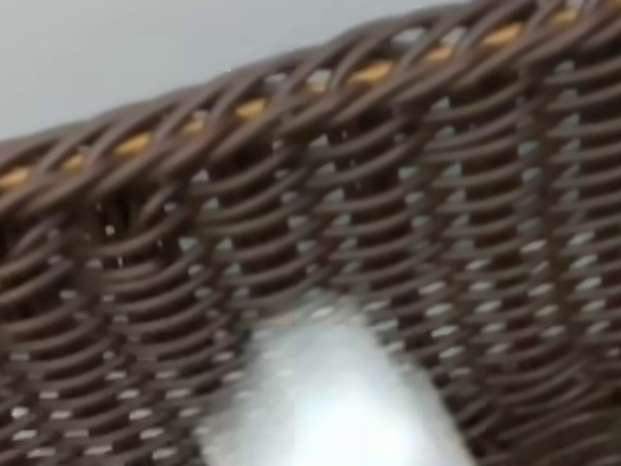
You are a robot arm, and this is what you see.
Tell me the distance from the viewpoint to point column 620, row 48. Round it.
21cm from the camera.
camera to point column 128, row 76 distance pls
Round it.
Close to 25cm.
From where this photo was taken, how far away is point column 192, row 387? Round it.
The depth is 24cm.
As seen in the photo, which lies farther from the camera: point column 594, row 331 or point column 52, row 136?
Point column 594, row 331 is farther.
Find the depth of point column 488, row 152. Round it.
Somewhere near 22cm.
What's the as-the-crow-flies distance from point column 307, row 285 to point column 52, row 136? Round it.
Close to 5cm.
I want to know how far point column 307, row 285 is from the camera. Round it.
About 23cm.
